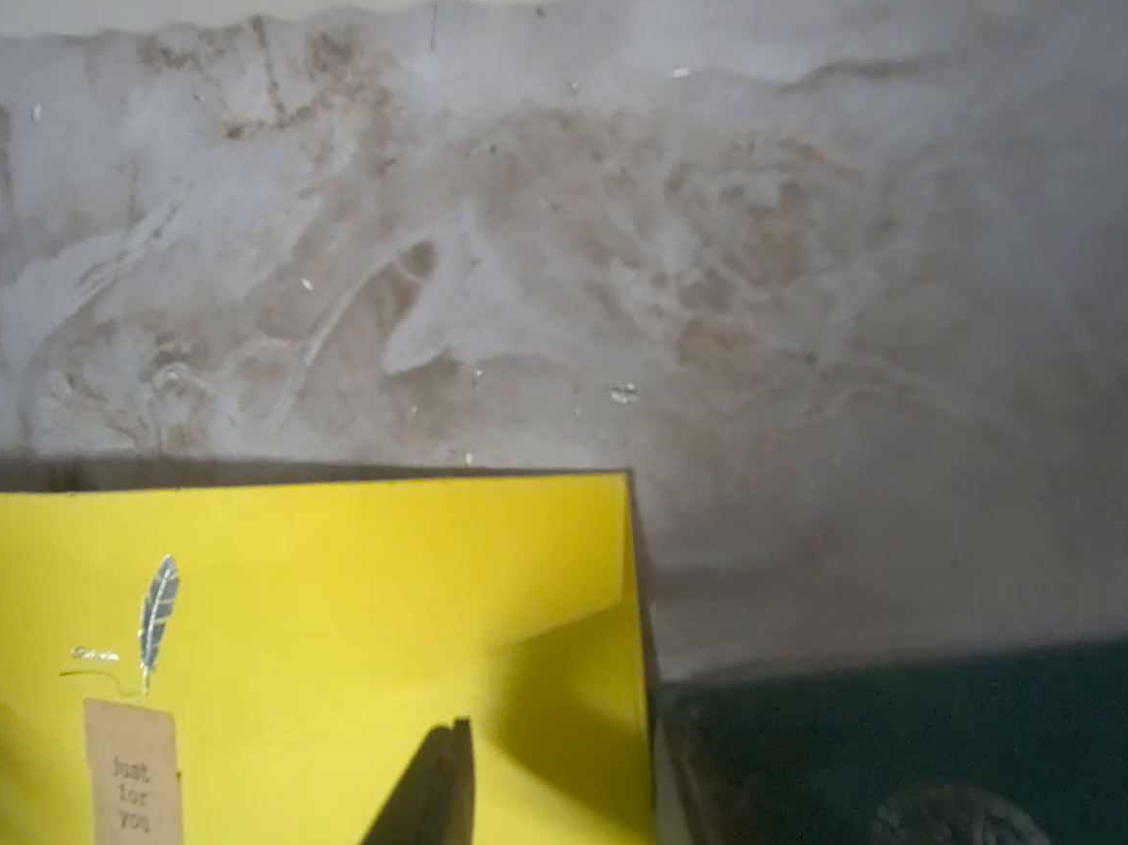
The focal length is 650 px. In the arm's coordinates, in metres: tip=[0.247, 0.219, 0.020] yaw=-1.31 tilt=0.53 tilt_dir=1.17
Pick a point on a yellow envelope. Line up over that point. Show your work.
Yellow envelope: at (381, 609)
Spot straight below the gripper: (577, 742)
Gap right in the image ≈ -0.035 m
Gap up in the image ≈ 0.012 m
Image right, in the arm's axes = (cos(yaw), sin(yaw)) = (cos(-1.31), sin(-1.31)) = (0.258, -0.966)
Image up, in the arm's axes = (-sin(yaw), cos(yaw)) = (0.966, 0.258)
Move = gap right × image right + gap up × image up = -0.035 × (0.258, -0.966) + 0.012 × (0.966, 0.258) = (0.003, 0.037) m
Target = tip + move = (0.247, 0.219) + (0.003, 0.037) = (0.250, 0.256) m
Length of the move = √(0.003² + 0.037²) = 0.037 m
Lined up to begin with (within 0.02 m)? 0.037 ≥ 0.02, so no
